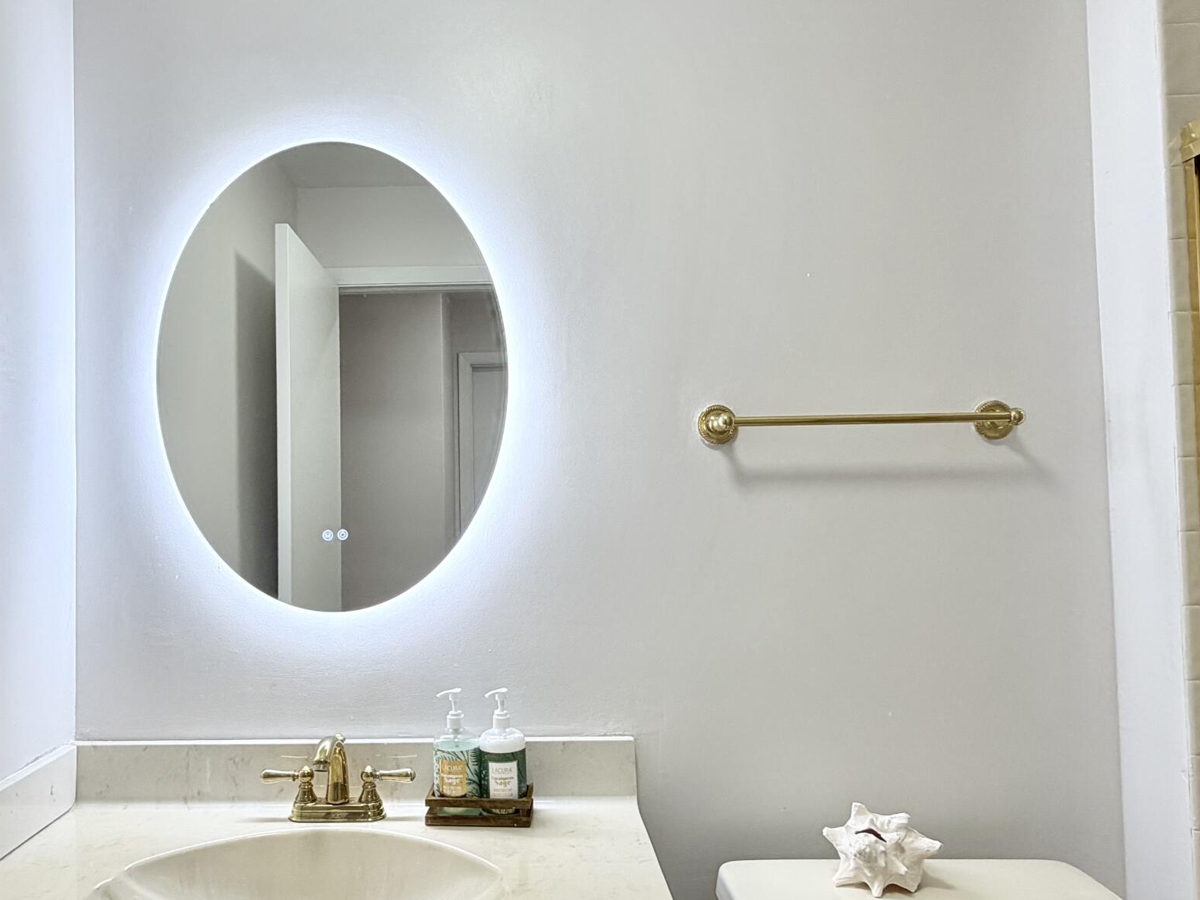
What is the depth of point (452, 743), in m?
1.449
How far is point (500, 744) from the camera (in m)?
1.446
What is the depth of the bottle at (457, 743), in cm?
148.5
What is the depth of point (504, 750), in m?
1.446
